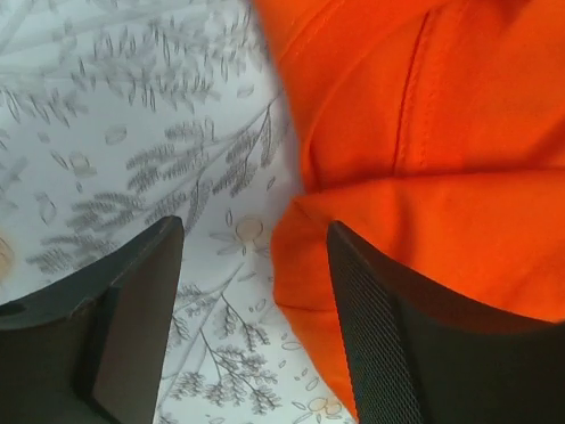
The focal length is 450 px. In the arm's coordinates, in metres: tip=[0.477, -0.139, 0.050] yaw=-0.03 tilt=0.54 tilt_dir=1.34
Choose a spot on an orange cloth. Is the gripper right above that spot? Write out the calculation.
Orange cloth: pixel (448, 33)
Where the gripper would land: (244, 202)
Offset right in the image ≈ 0.066 m
Offset up in the image ≈ 0.062 m
Image right, in the arm's axes = (cos(yaw), sin(yaw)) = (cos(-0.03), sin(-0.03)) = (1.000, -0.030)
Image up, in the arm's axes = (-sin(yaw), cos(yaw)) = (0.030, 1.000)
Move = offset right × image right + offset up × image up = 0.066 × (1.000, -0.030) + 0.062 × (0.030, 1.000) = (0.068, 0.060) m
Goal = tip + move = (0.477, -0.139) + (0.068, 0.060) = (0.545, -0.079) m
Distance to move = √(0.068² + 0.060²) = 0.091 m
Lined up (within 0.02 m)? 0.091 ≥ 0.02, so no
